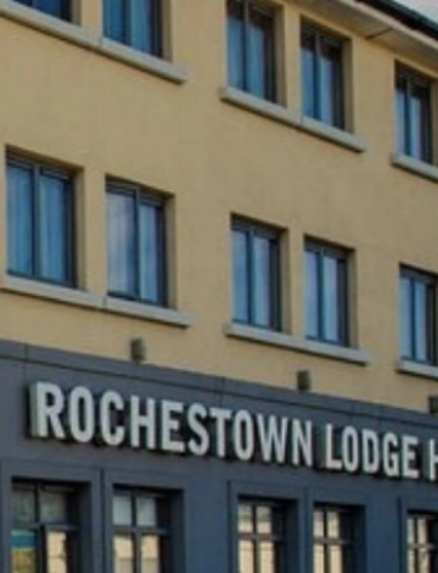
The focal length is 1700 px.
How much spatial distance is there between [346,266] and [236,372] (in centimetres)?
315

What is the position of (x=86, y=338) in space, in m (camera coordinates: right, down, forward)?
(-1.42, 0.56, 18.34)

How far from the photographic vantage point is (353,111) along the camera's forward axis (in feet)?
75.8

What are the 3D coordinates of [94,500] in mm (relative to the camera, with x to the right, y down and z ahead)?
(-1331, 2281, 18089)

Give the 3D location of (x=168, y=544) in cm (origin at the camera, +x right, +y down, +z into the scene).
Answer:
(-57, 294, 1934)

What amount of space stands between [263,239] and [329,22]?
3339mm

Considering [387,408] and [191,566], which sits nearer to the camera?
[191,566]

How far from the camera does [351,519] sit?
73.0 feet

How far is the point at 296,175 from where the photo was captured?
21.8 m

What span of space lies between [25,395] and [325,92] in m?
7.49

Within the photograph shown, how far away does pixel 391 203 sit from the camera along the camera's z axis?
23595 mm

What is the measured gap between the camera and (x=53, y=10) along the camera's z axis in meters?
18.8

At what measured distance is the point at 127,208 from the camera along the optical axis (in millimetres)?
19372

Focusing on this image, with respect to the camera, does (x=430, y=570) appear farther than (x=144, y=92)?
Yes

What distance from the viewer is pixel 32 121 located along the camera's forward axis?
59.3ft

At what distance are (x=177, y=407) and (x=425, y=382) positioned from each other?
18.8 feet

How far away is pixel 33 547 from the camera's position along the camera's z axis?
1770cm

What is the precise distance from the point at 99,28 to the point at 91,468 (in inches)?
194

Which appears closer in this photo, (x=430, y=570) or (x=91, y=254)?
(x=91, y=254)

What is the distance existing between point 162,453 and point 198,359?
52.9 inches

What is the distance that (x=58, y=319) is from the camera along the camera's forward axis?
59.2 ft
